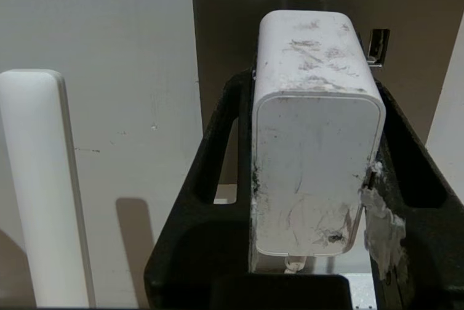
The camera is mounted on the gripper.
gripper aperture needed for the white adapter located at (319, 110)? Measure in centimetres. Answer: 3.1
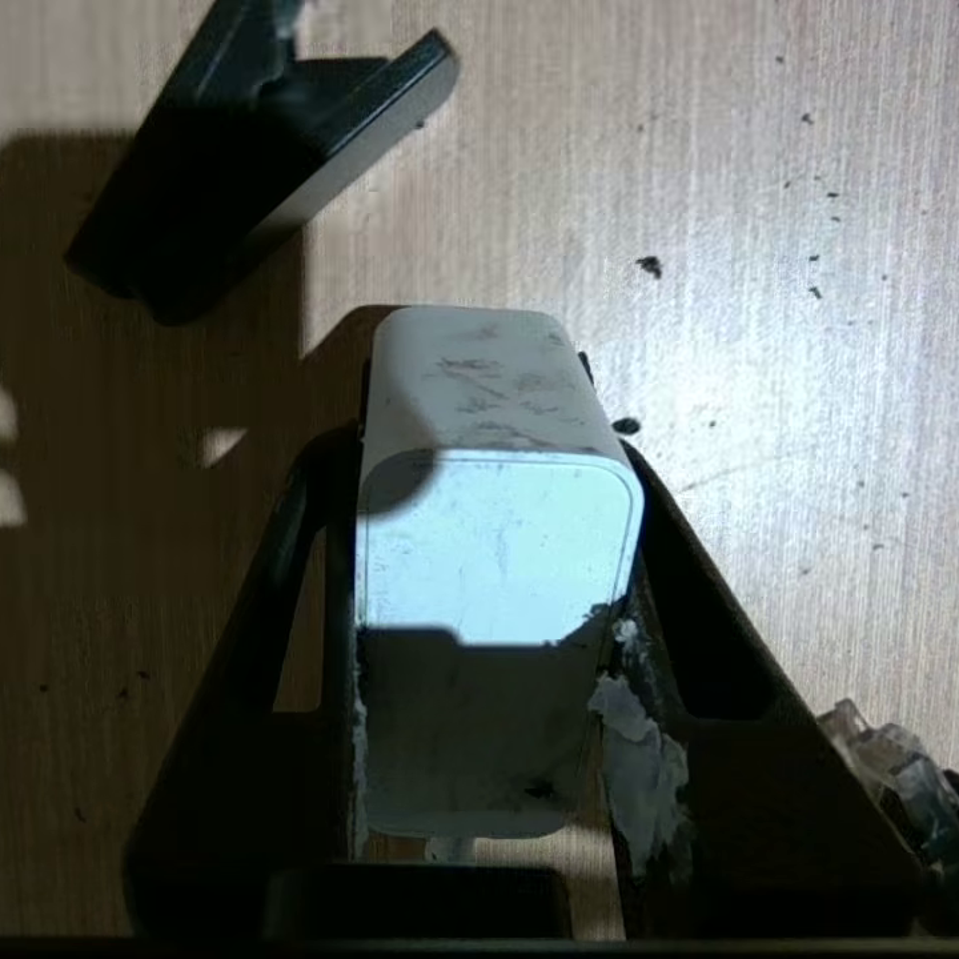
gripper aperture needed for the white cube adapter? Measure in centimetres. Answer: 2.9
